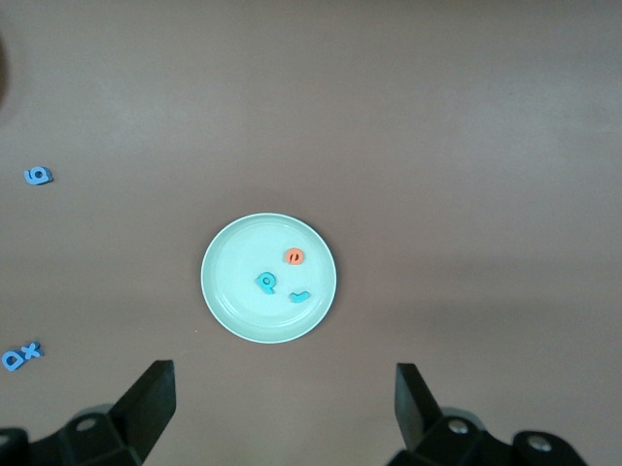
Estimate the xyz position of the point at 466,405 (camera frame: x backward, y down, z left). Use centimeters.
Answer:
(-60.3, 27.6, -24.8)

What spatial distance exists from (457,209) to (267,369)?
1.261ft

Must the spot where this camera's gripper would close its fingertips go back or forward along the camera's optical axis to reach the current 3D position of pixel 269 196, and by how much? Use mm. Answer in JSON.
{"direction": "forward", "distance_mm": 392}

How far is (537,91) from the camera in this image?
527mm

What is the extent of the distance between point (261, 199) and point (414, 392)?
459 millimetres

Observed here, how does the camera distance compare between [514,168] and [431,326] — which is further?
[431,326]

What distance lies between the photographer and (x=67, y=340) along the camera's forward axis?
596 millimetres

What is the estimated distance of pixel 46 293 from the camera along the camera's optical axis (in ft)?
1.916

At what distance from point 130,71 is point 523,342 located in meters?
0.714

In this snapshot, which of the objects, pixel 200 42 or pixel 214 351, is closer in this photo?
pixel 200 42

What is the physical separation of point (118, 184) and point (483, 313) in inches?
23.12

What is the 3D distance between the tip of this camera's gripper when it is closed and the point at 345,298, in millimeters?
421

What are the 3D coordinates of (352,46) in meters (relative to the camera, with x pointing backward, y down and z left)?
(-0.520, -0.262, -0.054)

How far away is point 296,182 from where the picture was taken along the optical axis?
21.72 inches

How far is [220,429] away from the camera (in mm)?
618

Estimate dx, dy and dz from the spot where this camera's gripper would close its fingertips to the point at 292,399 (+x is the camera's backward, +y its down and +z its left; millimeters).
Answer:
(-443, 208, 24)

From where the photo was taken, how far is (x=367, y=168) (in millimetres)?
547

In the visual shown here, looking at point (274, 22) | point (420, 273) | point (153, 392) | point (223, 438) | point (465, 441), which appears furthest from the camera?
point (223, 438)

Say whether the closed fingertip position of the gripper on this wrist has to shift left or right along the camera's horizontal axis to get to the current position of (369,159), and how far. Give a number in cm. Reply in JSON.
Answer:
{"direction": "right", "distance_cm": 9.2}

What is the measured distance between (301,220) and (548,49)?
42.1 cm

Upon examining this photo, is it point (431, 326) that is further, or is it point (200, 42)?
point (431, 326)

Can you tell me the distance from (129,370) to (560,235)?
704 mm

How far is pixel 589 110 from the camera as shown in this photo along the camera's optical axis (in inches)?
20.86

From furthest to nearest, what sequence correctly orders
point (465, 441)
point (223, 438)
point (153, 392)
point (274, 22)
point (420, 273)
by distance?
1. point (223, 438)
2. point (420, 273)
3. point (274, 22)
4. point (153, 392)
5. point (465, 441)

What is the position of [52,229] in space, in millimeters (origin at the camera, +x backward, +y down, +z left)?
(-567, -8, 396)

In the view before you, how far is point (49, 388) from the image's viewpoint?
0.611 metres

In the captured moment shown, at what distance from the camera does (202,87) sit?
53.1 cm
